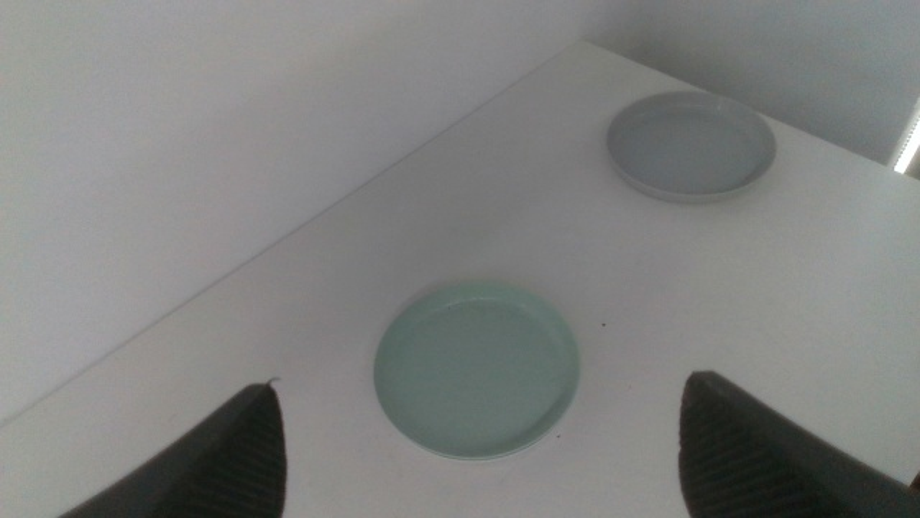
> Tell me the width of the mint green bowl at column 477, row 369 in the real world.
approximately 18.0 cm
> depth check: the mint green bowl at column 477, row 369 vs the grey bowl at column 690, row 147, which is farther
the grey bowl
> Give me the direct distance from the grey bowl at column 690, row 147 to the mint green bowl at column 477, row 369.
approximately 36.4 cm
